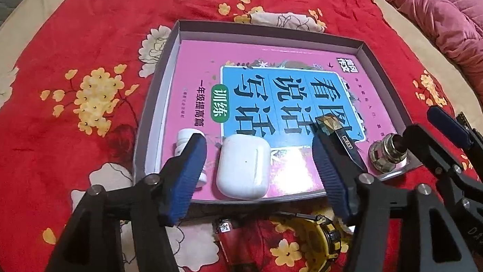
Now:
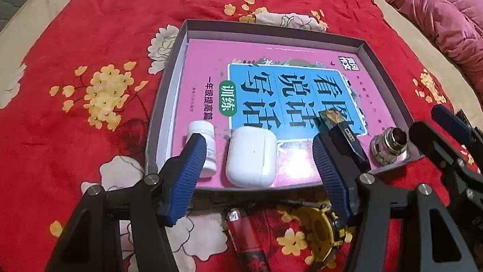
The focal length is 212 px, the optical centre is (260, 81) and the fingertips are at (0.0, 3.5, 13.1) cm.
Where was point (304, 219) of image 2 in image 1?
[298, 229]
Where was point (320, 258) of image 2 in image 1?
[314, 270]
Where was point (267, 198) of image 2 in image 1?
[260, 209]
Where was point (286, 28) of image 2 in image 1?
[282, 28]
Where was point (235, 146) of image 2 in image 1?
[226, 155]
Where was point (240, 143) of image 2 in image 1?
[231, 152]
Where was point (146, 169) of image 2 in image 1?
[134, 179]
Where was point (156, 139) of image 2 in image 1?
[145, 148]
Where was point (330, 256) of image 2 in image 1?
[325, 268]
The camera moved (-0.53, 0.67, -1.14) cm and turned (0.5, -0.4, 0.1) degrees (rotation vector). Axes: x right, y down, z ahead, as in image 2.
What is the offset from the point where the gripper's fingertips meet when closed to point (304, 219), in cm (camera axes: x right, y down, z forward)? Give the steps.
In image 1: (298, 229)
Lens distortion: too large to triangulate
Depth by eye ≈ 16.8 cm
Right of the camera ≈ 4.1 cm
Down from the camera ≈ 13.1 cm
From the fingertips = (right, down, depth) - fingertips = (4.1, 13.1, 16.8) - (0.0, 3.5, 13.1) = (4.1, 9.6, 3.7) cm
Between the fingers? no
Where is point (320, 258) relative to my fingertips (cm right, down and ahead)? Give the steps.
In image 1: (314, 270)
Lens distortion: too large to triangulate
Depth by eye ≈ 13.1 cm
Right of the camera ≈ 5.2 cm
Down from the camera ≈ 15.3 cm
From the fingertips = (right, down, depth) - fingertips = (5.2, 15.3, 13.1) - (0.0, 3.5, 13.1) = (5.2, 11.8, 0.0) cm
Between the fingers? no
